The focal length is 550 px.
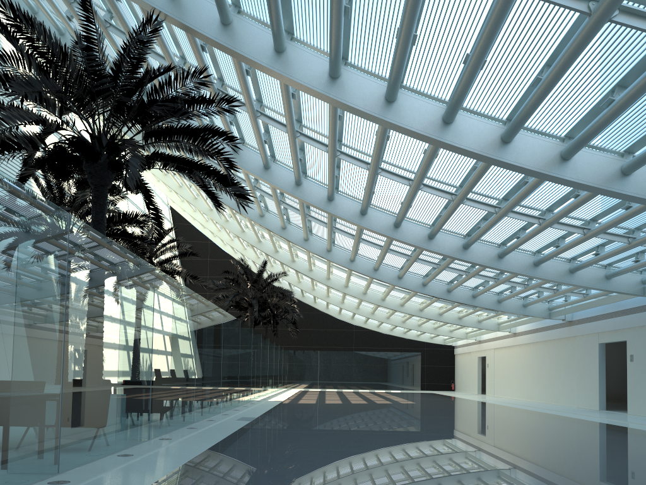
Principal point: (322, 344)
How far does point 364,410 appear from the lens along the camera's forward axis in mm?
16816

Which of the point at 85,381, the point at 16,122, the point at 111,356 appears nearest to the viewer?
the point at 85,381

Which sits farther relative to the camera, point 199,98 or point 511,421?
point 511,421

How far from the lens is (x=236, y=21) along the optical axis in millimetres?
8667

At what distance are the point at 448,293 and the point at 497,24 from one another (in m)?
14.9

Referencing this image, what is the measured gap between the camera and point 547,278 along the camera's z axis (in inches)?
572

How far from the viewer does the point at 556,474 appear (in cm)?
628

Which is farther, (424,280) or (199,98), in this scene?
(424,280)

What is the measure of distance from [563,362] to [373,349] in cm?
1881

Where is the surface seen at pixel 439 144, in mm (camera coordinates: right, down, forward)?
(1840, -3158, 8693)

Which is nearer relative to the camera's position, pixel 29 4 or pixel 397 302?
pixel 29 4

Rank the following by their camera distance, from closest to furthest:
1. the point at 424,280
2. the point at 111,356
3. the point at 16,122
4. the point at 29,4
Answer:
the point at 111,356
the point at 16,122
the point at 29,4
the point at 424,280

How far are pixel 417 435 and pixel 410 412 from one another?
626 centimetres

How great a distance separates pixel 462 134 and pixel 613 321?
463 inches

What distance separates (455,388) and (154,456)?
34.1m

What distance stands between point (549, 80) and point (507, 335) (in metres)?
22.3

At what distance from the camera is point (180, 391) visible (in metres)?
10.1

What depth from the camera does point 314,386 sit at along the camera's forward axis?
124 feet

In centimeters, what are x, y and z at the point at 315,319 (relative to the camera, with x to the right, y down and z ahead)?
(-52, -180, 3946)

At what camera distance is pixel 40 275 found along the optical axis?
200 inches

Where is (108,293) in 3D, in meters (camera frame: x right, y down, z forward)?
(-2.61, -0.62, 6.69)

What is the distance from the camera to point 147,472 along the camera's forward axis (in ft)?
19.4

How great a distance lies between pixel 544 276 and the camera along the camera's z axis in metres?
14.5
